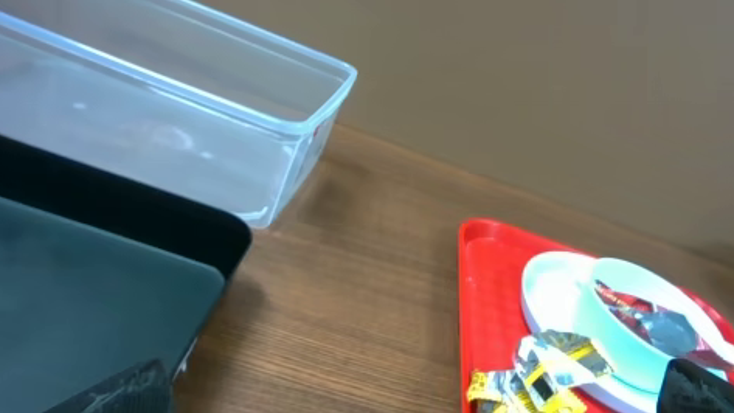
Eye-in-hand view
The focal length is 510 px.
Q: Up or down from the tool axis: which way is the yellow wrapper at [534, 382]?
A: down
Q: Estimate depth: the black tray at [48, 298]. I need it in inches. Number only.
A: 10.7
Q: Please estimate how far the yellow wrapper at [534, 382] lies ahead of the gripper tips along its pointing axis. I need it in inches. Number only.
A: 6.1
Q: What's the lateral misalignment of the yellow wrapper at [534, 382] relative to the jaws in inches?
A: 2.8 to the right
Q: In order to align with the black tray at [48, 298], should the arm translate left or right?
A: left
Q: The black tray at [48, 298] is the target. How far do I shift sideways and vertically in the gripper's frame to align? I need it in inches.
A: 7.9 to the left; 3.6 down
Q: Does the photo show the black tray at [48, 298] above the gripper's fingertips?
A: yes
